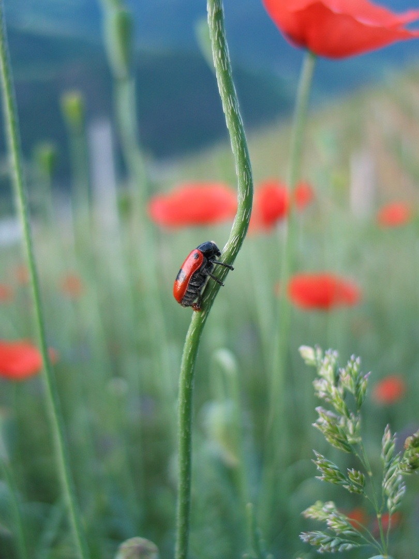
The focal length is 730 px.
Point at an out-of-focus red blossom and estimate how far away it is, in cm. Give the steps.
Pixel: (194, 205)
Endpoints: (149, 211), (236, 200)
Apparent span = √((236 − 149)² + (211 − 200)²) = 88 px
Physical span ≈ 6.0 cm
Distance from the camera = focal length × physical span / apparent span = 730 × 6.0 / 88 = 49.8 cm
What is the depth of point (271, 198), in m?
0.513
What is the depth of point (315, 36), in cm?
29.9
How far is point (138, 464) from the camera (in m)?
0.569
